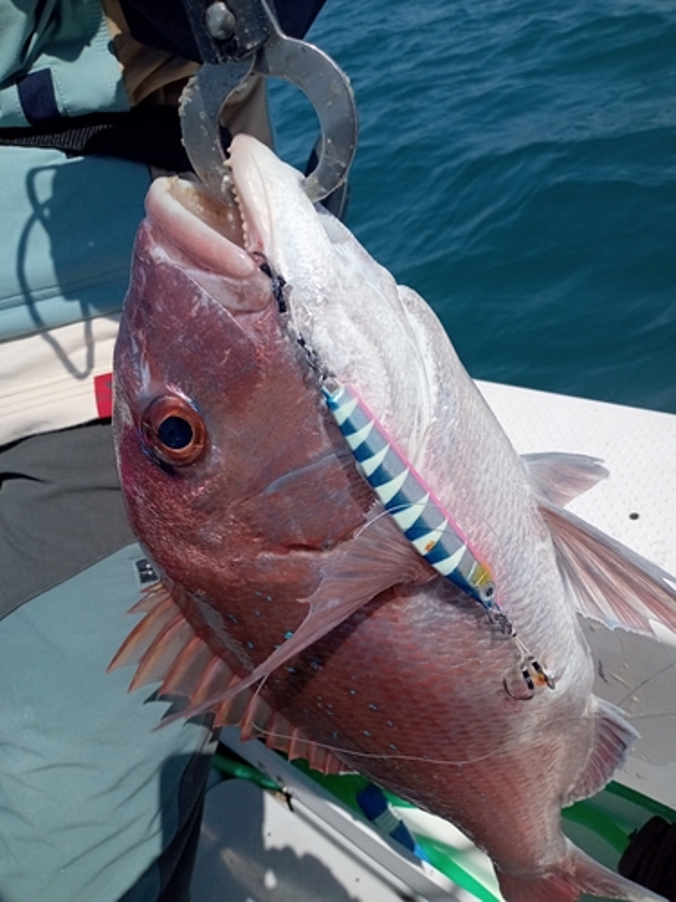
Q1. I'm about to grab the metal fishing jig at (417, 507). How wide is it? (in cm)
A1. 1.5

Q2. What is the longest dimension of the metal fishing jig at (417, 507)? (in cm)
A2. 14.3

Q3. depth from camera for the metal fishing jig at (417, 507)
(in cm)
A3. 44.3

